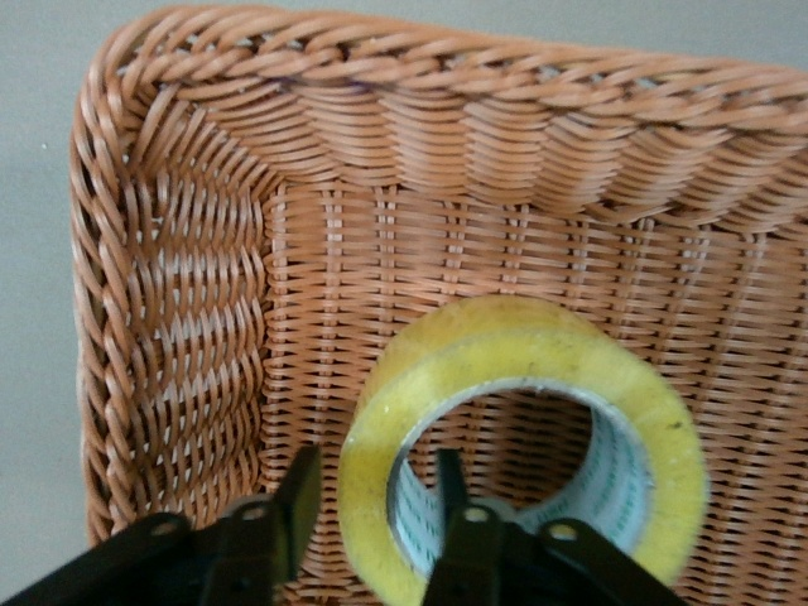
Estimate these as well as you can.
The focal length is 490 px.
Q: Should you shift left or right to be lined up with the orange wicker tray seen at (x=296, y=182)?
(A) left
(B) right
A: (A) left
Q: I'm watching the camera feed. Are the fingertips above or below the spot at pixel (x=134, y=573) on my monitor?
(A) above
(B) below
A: (A) above
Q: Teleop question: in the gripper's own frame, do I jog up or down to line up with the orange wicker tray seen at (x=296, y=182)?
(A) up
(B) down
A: (A) up
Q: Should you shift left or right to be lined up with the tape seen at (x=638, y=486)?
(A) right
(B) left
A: (A) right
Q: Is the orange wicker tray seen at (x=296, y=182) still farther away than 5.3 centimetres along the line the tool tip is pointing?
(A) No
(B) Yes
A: (A) No
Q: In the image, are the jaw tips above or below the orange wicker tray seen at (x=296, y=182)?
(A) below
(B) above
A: (A) below
